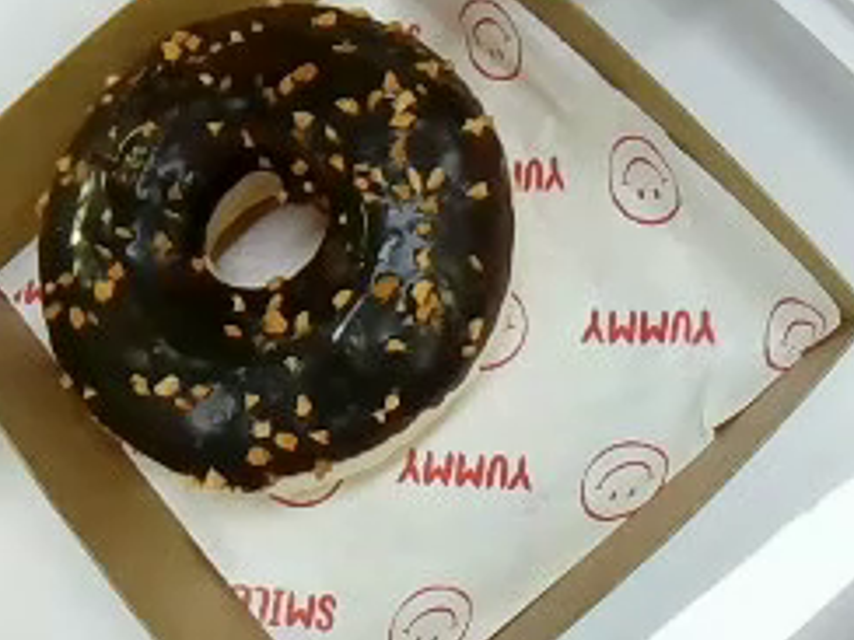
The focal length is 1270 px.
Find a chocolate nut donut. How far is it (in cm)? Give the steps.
Position in the image: (267, 382)
Edges: (45, 309), (505, 174)
Span in the image = sqrt((505 - 45)^2 + (309 - 174)^2) = 479 px
Physical span: about 8.9 cm
Depth = focal length * physical span / span in the image = 1270 * 8.9 / 479 = 23.6 cm
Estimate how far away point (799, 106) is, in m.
0.231
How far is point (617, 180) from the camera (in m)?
0.237
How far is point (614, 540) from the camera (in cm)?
22.3
